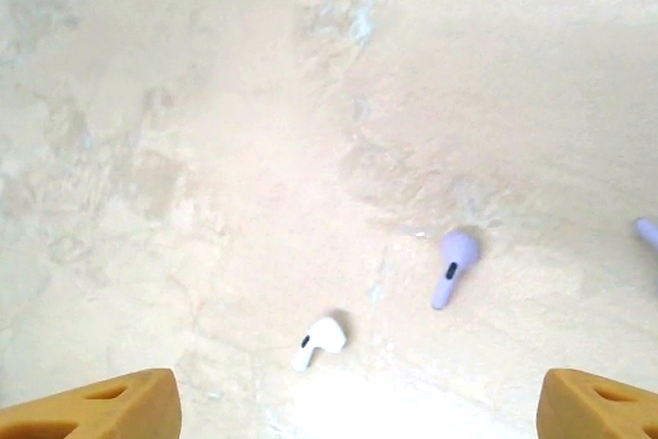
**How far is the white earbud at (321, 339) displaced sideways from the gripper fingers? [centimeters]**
I need to move sideways to line up with the white earbud at (321, 339), and the move is 1.7 cm to the left.

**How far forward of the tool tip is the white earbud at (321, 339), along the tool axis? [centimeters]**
The white earbud at (321, 339) lies ahead of the gripper tips, along the gripper axis, by 10.9 cm.

